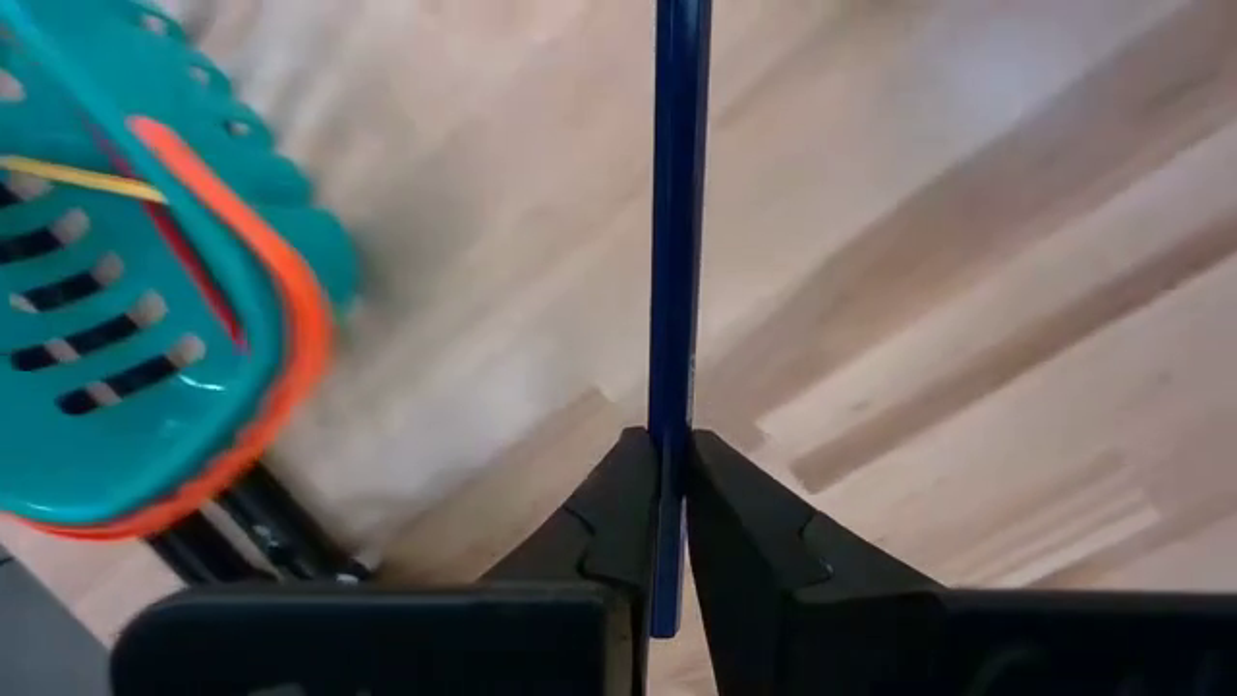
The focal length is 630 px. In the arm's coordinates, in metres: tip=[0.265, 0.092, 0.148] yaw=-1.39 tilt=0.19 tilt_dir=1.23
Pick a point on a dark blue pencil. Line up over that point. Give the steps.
Dark blue pencil: pixel (673, 252)
Spot straight below the gripper: (711, 303)
Gap right in the image ≈ -0.001 m
Gap up in the image ≈ 0.037 m
Image right, in the arm's axes = (cos(yaw), sin(yaw)) = (cos(-1.39), sin(-1.39)) = (0.180, -0.984)
Image up, in the arm's axes = (-sin(yaw), cos(yaw)) = (0.984, 0.180)
Move = gap right × image right + gap up × image up = -0.001 × (0.180, -0.984) + 0.037 × (0.984, 0.180) = (0.036, 0.008) m
New position = tip + move = (0.265, 0.092) + (0.036, 0.008) = (0.301, 0.100) m
Length of the move = √(0.036² + 0.008²) = 0.037 m
Already lined up (within 0.02 m)? 0.037 ≥ 0.02, so no
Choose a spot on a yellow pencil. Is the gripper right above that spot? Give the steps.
Yellow pencil: pixel (78, 176)
Spot straight below the gripper: (711, 303)
Gap right in the image ≈ -0.292 m
Gap up in the image ≈ 0.054 m
Image right, in the arm's axes = (cos(yaw), sin(yaw)) = (cos(-1.39), sin(-1.39)) = (0.180, -0.984)
Image up, in the arm's axes = (-sin(yaw), cos(yaw)) = (0.984, 0.180)
Move = gap right × image right + gap up × image up = -0.292 × (0.180, -0.984) + 0.054 × (0.984, 0.180) = (0.001, 0.297) m
New position = tip + move = (0.265, 0.092) + (0.001, 0.297) = (0.266, 0.389) m
Length of the move = √(0.001² + 0.297²) = 0.297 m
Lined up (within 0.02 m)? 0.297 ≥ 0.02, so no
